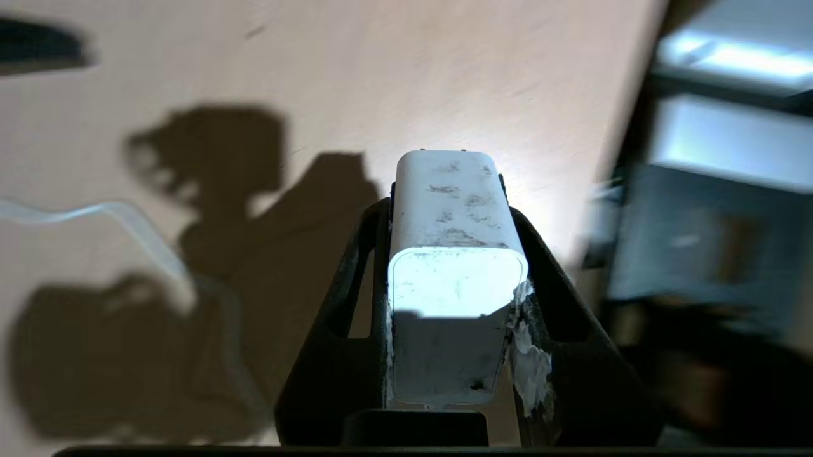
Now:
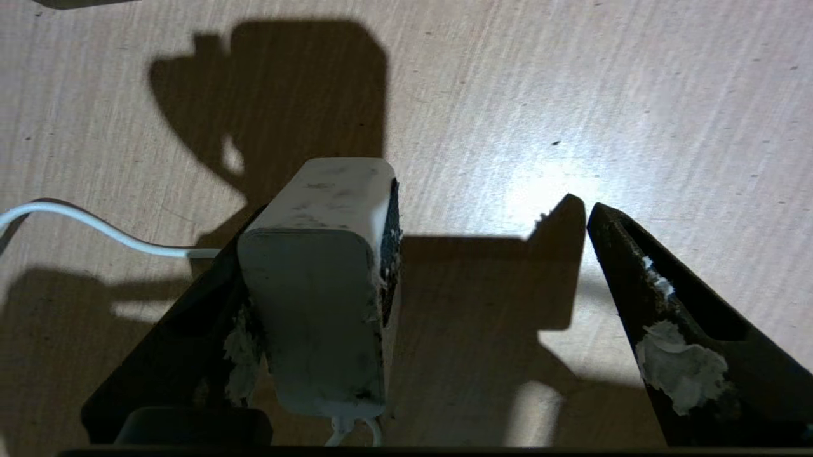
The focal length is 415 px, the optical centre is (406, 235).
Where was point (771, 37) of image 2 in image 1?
[386, 114]
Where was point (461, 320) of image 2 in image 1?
[238, 272]
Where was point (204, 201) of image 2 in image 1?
[71, 206]
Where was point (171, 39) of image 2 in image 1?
[51, 111]
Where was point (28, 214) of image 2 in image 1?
out of view
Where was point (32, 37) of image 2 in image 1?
out of view
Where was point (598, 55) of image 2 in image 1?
[302, 122]
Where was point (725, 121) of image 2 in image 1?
[371, 155]
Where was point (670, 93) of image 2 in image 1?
[341, 141]
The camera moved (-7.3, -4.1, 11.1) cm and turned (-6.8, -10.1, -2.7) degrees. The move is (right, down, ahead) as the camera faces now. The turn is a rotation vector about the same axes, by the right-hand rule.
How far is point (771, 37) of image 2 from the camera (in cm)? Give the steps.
Match in image 1: (386, 114)
Lens distortion: small
Without the rotation = (386, 114) rotated by (6.8, 10.1, 2.7) degrees = (468, 58)
Parallax in x = 468 - 771 = -303 px
Pixels from centre = 468 - 406 = 62 px
Depth = (focal length · move right - pixels from centre · move ahead) / parallax = (415 · (-7.3) - 62 · 11.1) / (-303) = (-3029.5 - 688.2) / (-303) = -3717.7 / (-303) = 12.3 cm
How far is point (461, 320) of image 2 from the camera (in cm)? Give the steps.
Match in image 1: (238, 272)
Lens distortion: small
Without the rotation = (238, 272) rotated by (6.8, 10.1, 2.7) degrees = (318, 216)
Parallax in x = 318 - 461 = -143 px
Pixels from centre = 318 - 406 = -88 px
Depth = (focal length · move right - pixels from centre · move ahead) / parallax = (415 · (-7.3) - (-88) · 11.1) / (-143) = (-3029.5 - (-976.8)) / (-143) = -2052.7 / (-143) = 14.4 cm
